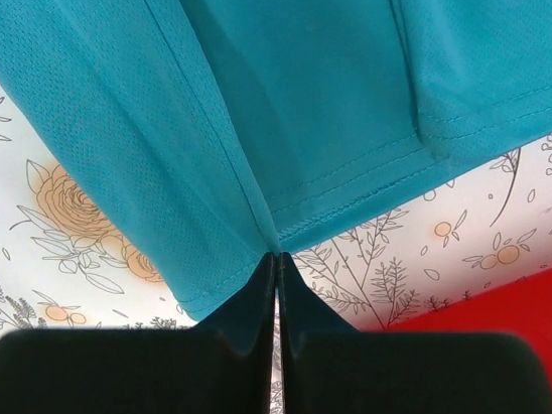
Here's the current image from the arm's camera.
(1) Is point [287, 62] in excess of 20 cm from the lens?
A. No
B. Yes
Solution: A.
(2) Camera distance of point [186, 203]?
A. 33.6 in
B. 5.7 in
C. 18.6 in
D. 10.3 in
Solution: B.
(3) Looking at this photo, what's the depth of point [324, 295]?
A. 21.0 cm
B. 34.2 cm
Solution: A.
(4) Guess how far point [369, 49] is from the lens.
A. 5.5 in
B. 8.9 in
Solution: A.
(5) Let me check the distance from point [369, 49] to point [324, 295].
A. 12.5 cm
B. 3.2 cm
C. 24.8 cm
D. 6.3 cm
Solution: A.
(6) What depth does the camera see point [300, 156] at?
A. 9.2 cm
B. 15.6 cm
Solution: B.
